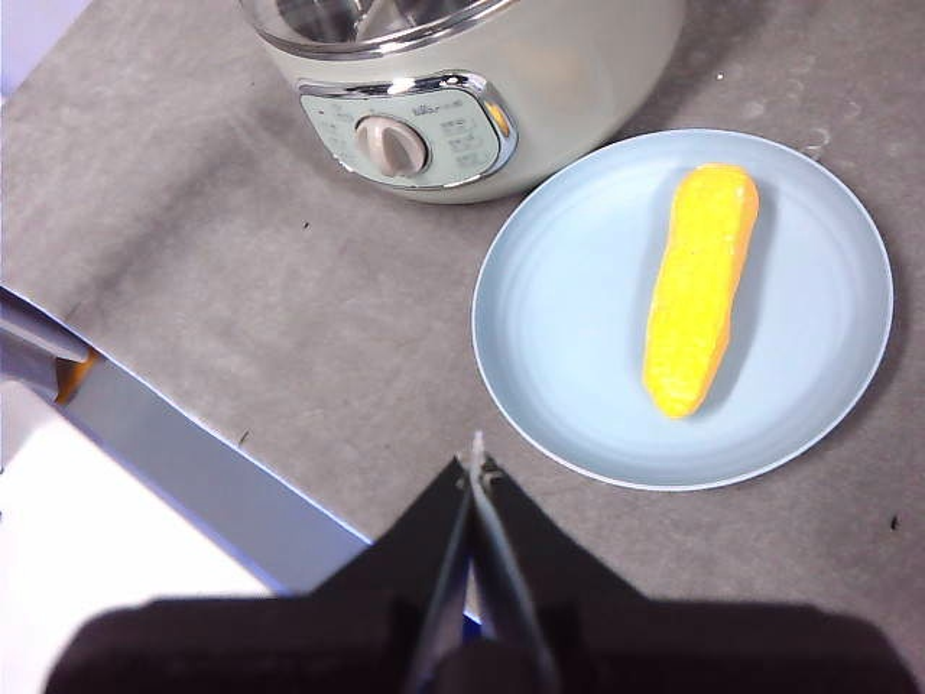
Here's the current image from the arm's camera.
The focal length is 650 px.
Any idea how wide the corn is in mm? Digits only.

36

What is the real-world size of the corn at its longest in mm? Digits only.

130

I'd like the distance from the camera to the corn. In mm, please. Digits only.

307

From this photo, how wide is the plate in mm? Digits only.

199

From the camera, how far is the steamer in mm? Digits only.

332

